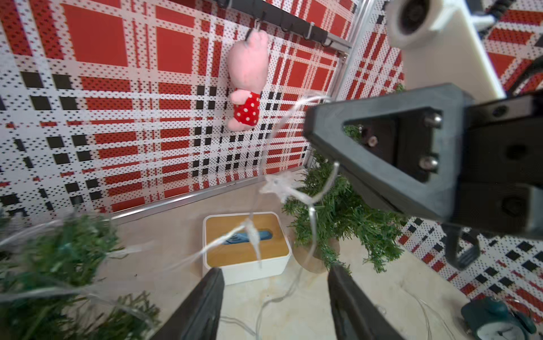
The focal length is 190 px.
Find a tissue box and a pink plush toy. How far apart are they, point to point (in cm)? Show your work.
Tissue box: pixel (234, 257), depth: about 36.8 cm
Pink plush toy: pixel (247, 54), depth: about 37.8 cm
Difference in the image plane: about 37.3 cm
Depth difference = 37.8 - 36.8 = 1.0 cm
Total distance = sqrt(difference in the image plane^2 + depth difference^2) = sqrt(37.3^2 + 1.0^2) = 37.3 cm
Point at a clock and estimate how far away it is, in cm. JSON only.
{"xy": [495, 322], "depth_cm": 39.0}
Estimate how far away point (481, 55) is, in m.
0.108
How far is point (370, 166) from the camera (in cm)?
9.4
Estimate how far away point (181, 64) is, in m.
0.399
